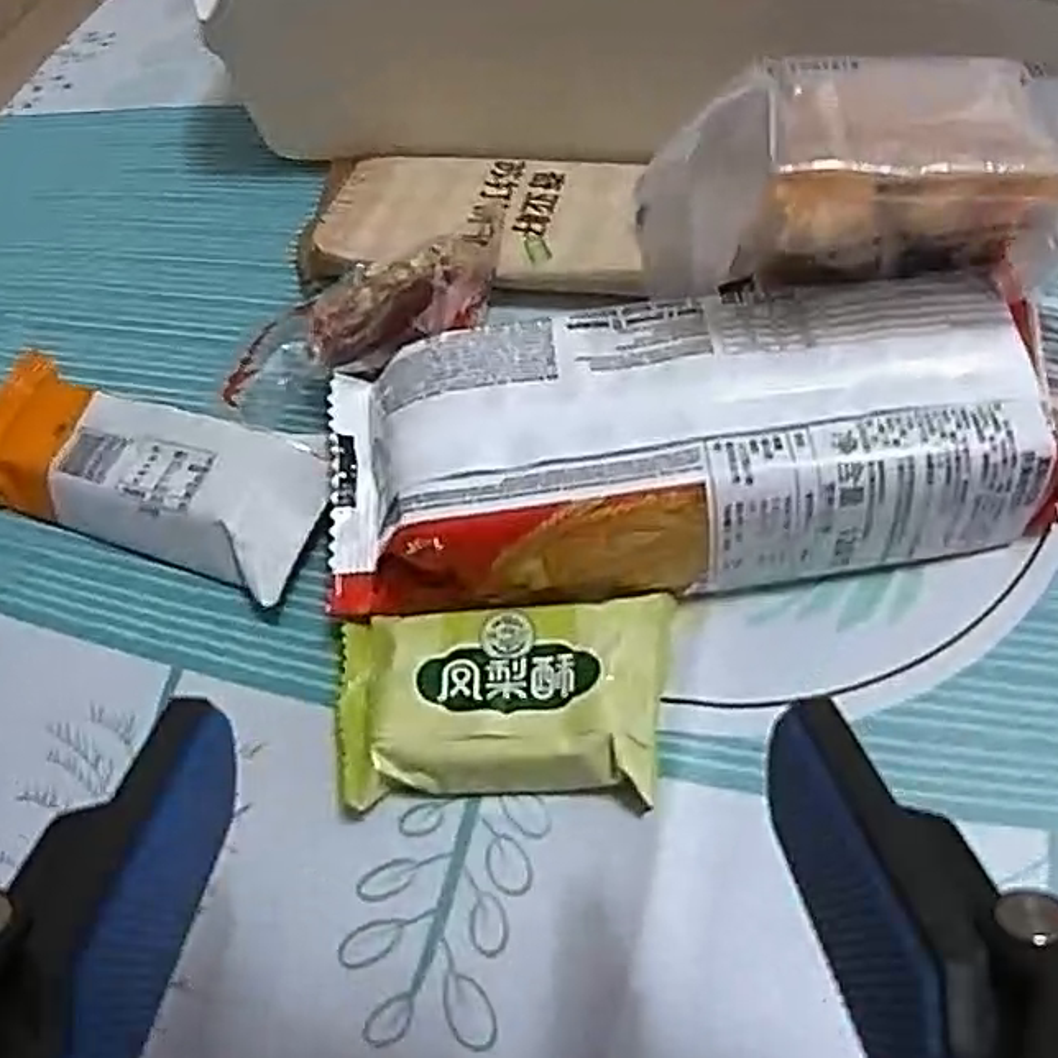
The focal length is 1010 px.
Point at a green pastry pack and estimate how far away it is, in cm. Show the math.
Pixel: (464, 702)
Endpoints: (338, 707), (660, 700)
Apparent size = √((660 − 338)² + (707 − 700)²) = 322 px
Real size ≈ 6.9 cm
Distance = focal length × real size ÷ apparent size = 1010 × 6.9 ÷ 322 = 21.6 cm
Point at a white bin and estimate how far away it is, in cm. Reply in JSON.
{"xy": [492, 35], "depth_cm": 28.0}
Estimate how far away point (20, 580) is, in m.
0.260
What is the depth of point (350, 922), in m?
0.193
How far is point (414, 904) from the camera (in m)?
0.194
